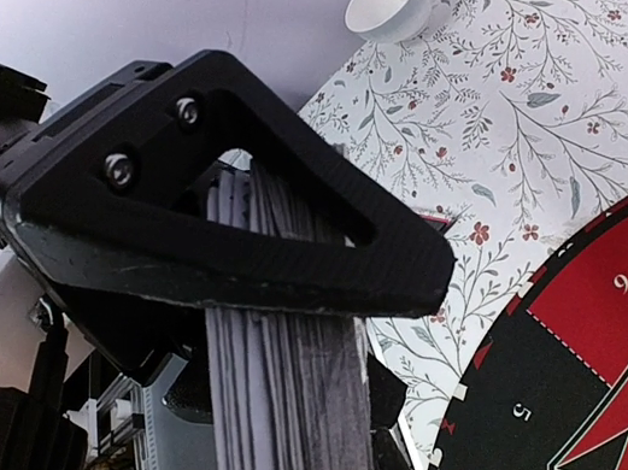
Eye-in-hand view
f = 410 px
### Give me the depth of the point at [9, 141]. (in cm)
12.6 centimetres

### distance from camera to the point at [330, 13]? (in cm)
55.4 centimetres

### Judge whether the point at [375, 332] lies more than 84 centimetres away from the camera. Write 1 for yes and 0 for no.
0

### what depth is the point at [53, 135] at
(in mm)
78 millimetres

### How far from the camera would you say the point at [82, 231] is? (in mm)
61 millimetres

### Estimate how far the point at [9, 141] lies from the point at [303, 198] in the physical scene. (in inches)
5.0 inches

